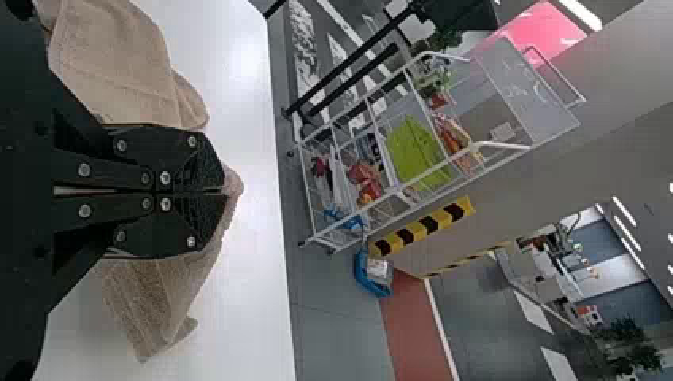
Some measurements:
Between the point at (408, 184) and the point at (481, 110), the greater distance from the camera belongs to the point at (481, 110).
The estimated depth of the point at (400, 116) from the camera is 2.27 m.
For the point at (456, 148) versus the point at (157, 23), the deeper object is the point at (456, 148).
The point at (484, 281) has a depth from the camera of 4.76 m.
